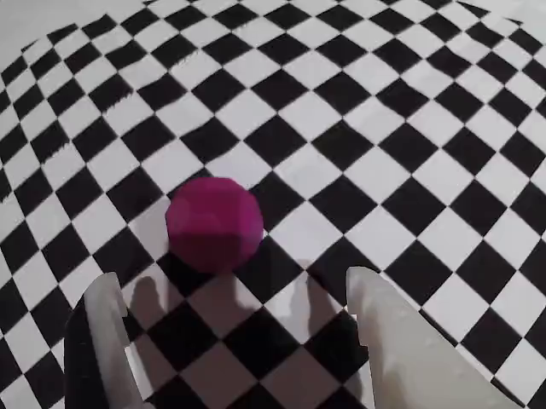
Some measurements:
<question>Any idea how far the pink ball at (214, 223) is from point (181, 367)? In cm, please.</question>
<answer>5.4 cm</answer>
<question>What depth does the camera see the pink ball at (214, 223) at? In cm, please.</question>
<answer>14.4 cm</answer>
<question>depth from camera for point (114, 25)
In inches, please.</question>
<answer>9.4 in</answer>
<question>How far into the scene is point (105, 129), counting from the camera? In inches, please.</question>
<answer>7.9 in</answer>
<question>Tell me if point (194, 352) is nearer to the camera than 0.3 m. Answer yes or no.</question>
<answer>Yes</answer>
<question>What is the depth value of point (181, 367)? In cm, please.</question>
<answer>15.1 cm</answer>
